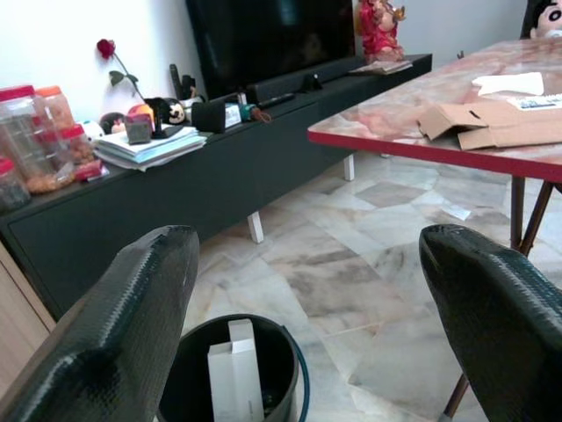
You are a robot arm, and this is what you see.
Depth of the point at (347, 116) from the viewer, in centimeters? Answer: about 57.6 centimeters
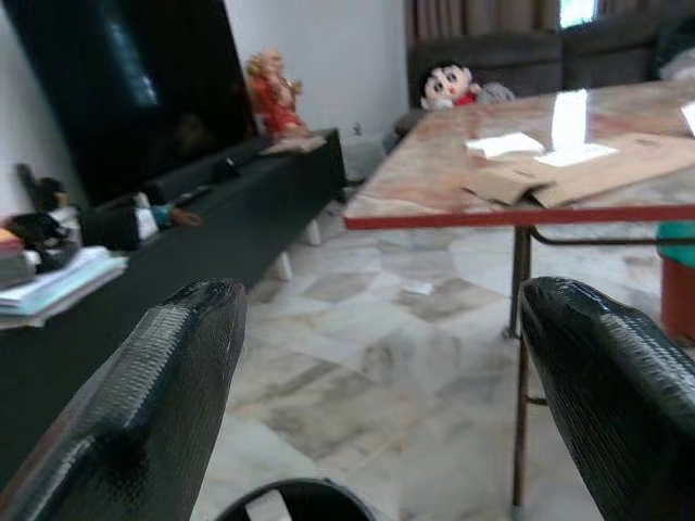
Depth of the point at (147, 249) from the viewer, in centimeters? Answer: about 104.8 centimeters
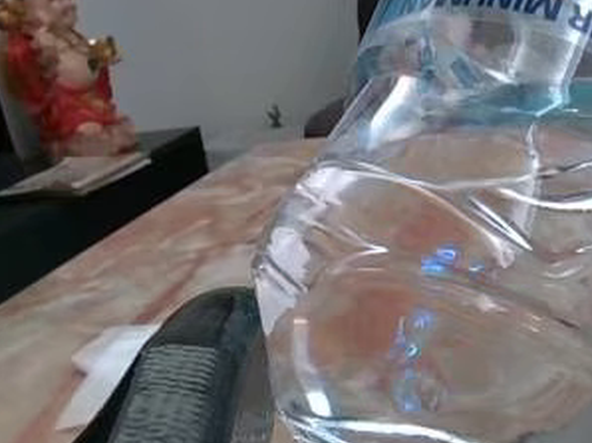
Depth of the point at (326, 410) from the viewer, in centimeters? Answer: about 9.0 centimeters
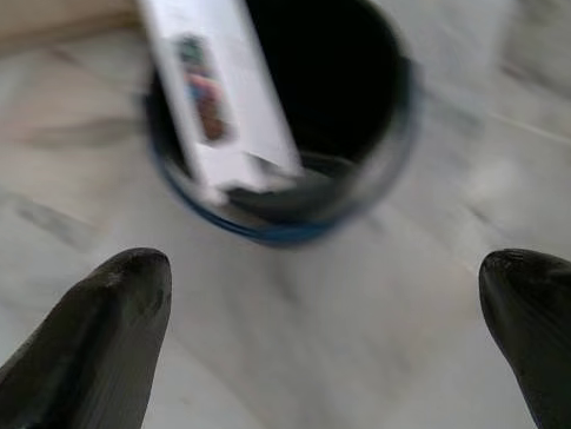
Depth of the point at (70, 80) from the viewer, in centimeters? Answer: about 89.3 centimeters
